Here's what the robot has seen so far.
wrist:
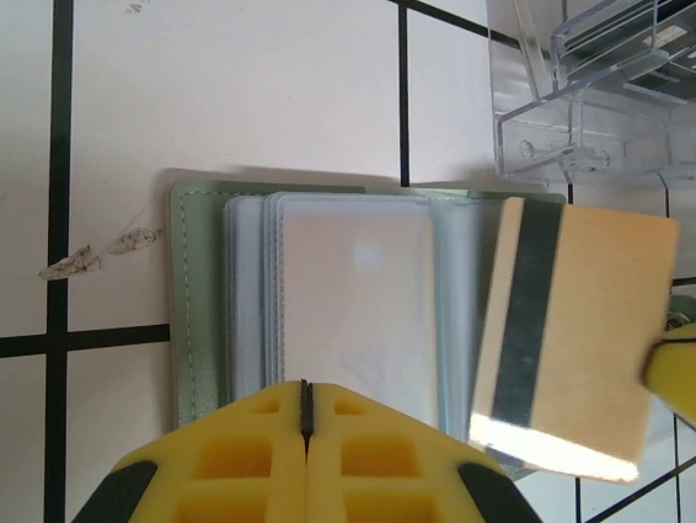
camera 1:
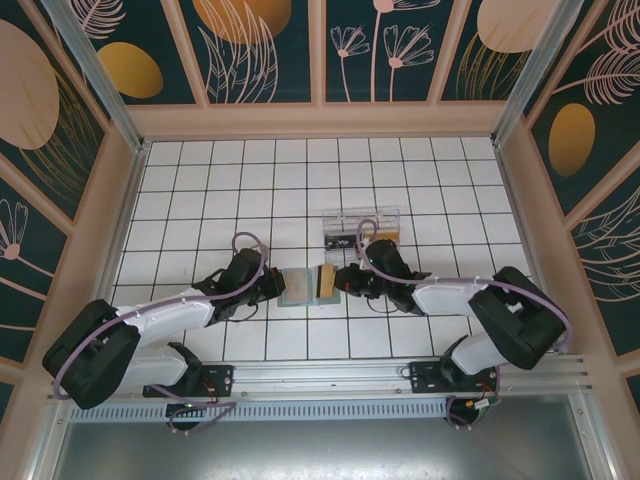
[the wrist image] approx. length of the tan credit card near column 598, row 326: 0.08 metres
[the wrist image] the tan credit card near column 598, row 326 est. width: 0.05 metres
